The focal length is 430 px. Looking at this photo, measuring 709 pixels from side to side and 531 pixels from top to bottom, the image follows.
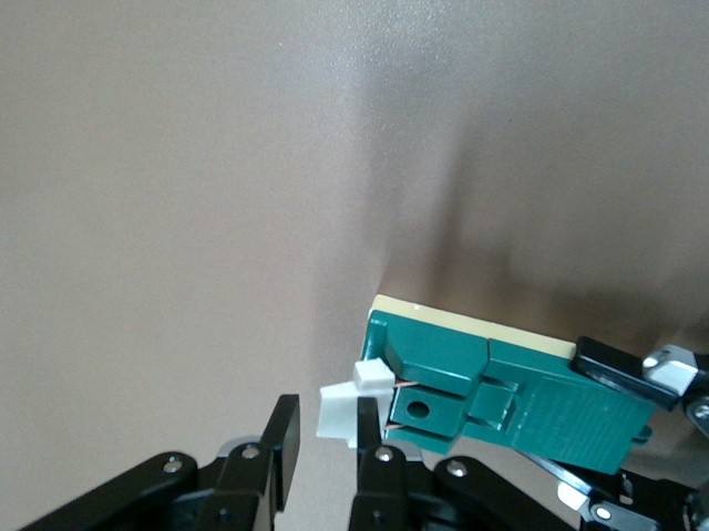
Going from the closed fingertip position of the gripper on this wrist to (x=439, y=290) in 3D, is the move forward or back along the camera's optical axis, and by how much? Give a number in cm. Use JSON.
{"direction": "forward", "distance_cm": 3.3}

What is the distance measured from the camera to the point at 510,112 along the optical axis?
164 millimetres

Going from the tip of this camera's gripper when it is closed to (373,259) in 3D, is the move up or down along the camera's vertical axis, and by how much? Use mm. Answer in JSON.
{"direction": "up", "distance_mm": 63}

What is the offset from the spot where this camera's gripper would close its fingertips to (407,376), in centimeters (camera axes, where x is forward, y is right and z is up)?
(0.0, 3.0, 1.8)

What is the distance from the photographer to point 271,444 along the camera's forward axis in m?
0.125

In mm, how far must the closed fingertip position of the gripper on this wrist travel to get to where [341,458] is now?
100

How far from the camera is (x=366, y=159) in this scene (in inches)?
7.20

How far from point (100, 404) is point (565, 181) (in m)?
0.301

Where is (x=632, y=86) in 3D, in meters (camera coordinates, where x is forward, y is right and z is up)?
(0.152, 0.098, 0.065)

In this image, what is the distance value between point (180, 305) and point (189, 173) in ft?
0.246

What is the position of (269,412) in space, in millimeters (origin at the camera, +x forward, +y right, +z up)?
(248, -51, -84)

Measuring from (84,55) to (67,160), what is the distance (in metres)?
0.053

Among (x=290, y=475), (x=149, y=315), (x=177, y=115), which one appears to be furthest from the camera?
(x=149, y=315)

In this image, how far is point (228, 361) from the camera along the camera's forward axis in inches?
9.49

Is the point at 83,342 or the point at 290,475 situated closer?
the point at 290,475

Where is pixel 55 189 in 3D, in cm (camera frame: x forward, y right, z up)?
(22.4, -15.9, 4.1)

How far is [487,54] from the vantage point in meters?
0.158

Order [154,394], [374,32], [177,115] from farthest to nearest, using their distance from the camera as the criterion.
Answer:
[154,394], [177,115], [374,32]

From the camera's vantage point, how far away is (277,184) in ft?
0.642

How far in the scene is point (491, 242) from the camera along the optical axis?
184 millimetres

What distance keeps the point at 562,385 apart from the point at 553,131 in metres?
0.100

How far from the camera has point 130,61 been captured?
0.622 feet

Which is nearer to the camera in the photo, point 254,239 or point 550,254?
point 550,254

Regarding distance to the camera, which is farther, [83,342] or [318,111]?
[83,342]

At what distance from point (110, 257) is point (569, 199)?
22.9cm

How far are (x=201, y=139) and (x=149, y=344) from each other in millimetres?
127

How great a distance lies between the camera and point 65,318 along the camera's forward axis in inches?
10.10
